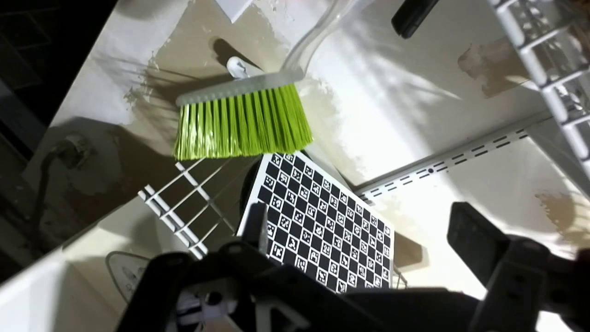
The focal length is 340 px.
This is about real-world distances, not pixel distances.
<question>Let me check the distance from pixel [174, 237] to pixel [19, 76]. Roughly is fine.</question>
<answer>122 centimetres</answer>
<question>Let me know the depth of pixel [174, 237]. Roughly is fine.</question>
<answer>57 centimetres</answer>
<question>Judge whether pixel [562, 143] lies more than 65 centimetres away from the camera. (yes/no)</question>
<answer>no</answer>
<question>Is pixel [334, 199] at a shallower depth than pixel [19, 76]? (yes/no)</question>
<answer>yes</answer>
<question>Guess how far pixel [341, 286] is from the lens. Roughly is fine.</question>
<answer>46 centimetres</answer>
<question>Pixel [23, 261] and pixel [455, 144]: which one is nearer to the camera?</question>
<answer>pixel [455, 144]</answer>
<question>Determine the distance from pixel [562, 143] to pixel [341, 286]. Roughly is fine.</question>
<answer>32 centimetres</answer>
